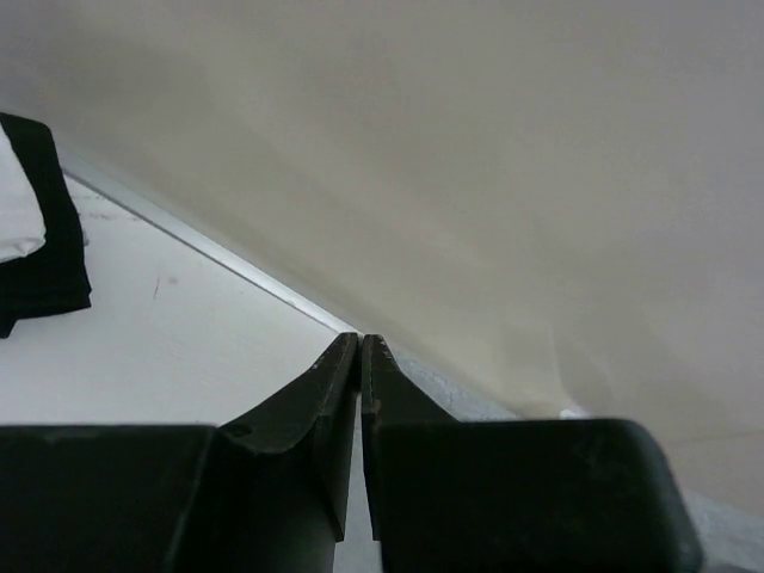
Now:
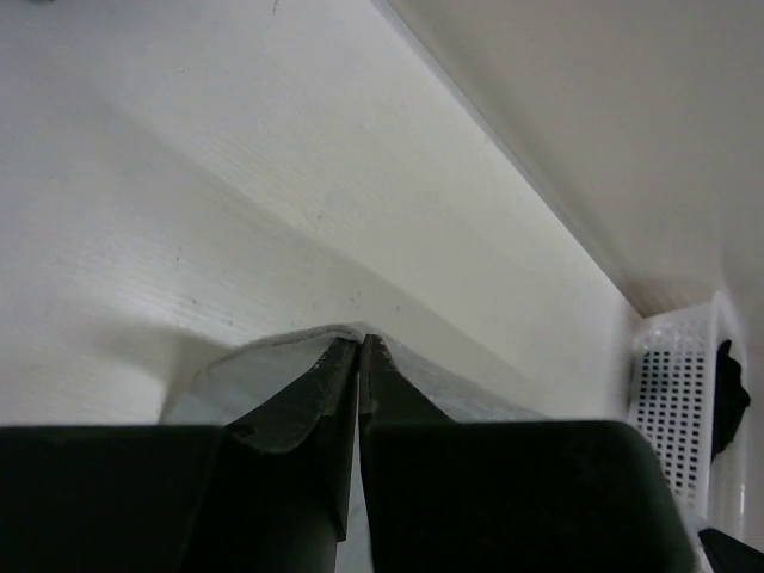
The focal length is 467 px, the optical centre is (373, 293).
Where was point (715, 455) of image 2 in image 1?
hidden
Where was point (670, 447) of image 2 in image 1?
hidden
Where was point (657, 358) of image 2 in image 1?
hidden
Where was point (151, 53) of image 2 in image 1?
[64, 348]
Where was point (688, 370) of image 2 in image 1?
hidden
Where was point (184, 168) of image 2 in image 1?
[86, 416]
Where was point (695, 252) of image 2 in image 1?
[528, 384]
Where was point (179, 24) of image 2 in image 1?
[84, 325]
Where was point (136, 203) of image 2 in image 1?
hidden
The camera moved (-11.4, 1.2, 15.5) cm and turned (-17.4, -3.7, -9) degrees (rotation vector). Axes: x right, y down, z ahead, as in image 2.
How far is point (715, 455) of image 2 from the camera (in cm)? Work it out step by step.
In image 1: hidden, so can't triangulate
Depth ≈ 68.5 cm
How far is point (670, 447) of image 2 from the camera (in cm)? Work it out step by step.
In image 1: hidden, so can't triangulate
Depth ≈ 57.7 cm
